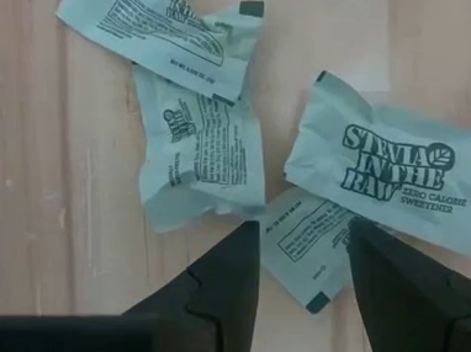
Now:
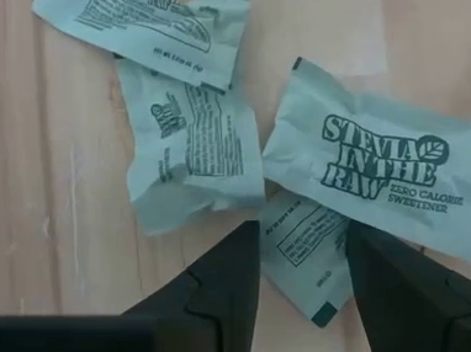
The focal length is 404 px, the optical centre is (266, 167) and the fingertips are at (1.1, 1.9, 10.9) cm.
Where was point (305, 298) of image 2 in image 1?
[300, 289]
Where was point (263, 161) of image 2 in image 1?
[268, 170]
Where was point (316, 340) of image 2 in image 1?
[308, 326]
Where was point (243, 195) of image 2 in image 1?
[245, 202]
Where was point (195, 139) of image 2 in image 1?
[203, 146]
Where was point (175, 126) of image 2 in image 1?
[185, 131]
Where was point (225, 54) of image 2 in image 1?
[236, 68]
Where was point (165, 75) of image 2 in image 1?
[179, 85]
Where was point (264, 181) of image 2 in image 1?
[265, 189]
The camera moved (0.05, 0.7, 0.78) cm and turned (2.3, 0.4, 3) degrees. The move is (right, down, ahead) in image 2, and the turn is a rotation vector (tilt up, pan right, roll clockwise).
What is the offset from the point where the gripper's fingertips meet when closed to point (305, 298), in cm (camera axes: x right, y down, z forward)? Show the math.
Same point in image 1: (300, 289)
Lens distortion: small
Without the rotation = (300, 289) rotated by (-2.3, -0.4, -3) degrees = (304, 305)
Shift in y = 305 - 298 = 7 px, too small to triangulate
Estimated depth ≈ 11.2 cm
Right of the camera = (x - centre x) × depth / focal length = (305 - 266) × 11.2 / 404 = 1.1 cm
Down from the camera = (y - centre y) × depth / focal length = (298 - 167) × 11.2 / 404 = 3.6 cm
From the fingertips = (right, down, depth) - fingertips = (1.1, 3.6, 11.2) - (1.1, 1.9, 10.9) = (0.0, 1.7, 0.3) cm
If I closed now, would that point be between the fingertips? maybe
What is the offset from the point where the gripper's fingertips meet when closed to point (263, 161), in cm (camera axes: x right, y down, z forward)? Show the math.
Same point in image 1: (268, 170)
Lens distortion: small
Without the rotation = (268, 170) rotated by (-2.3, -0.4, -3) degrees = (266, 186)
Shift in y = 186 - 161 = 25 px
Pixels from centre = 186 - 167 = 19 px
Depth = (focal length × move down - pixels from centre × move ahead) / shift = (404 × 0.7 - 19 × 0.78) / 25 = (282.8 - 14.82) / 25 = 267.98 / 25 = 10.7 cm
Right of the camera = (x - centre x) × depth / focal length = (263 - 266) × 10.7 / 404 = -0.1 cm
Down from the camera = (y - centre y) × depth / focal length = (161 - 167) × 10.7 / 404 = -0.2 cm
From the fingertips = (right, down, depth) - fingertips = (-0.1, -0.2, 10.7) - (1.1, 1.9, 10.9) = (-1.2, -2.1, -0.2) cm
If I closed now, would that point be between the fingertips? no
